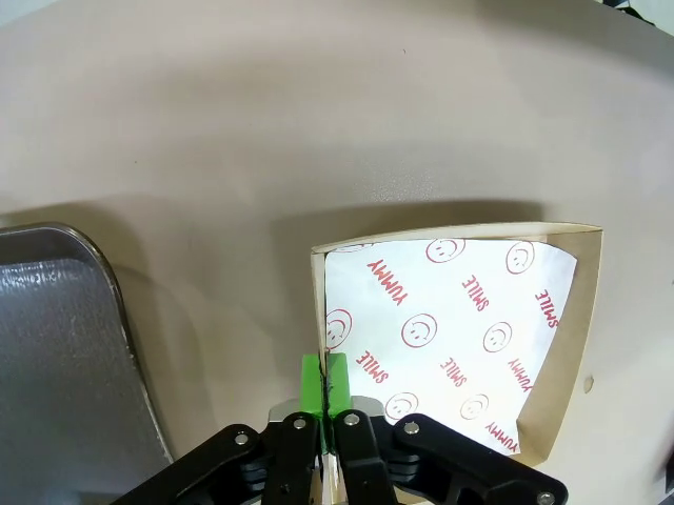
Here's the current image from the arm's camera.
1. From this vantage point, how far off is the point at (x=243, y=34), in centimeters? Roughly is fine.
The depth is 13 centimeters.
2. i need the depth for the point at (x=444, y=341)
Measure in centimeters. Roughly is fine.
18 centimeters from the camera.
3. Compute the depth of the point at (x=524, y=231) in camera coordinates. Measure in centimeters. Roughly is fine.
About 16 centimeters.
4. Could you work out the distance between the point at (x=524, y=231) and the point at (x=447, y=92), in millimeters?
The distance is about 71 millimeters.
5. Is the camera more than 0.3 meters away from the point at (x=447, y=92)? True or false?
false
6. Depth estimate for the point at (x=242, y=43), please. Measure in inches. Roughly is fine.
Approximately 5 inches.
